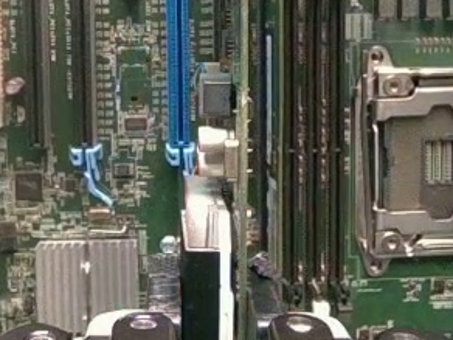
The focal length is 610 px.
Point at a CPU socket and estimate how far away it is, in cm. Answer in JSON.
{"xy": [439, 134], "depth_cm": 27.0}
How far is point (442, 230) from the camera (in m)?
0.269
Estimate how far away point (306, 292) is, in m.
0.268
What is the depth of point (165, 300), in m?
0.129
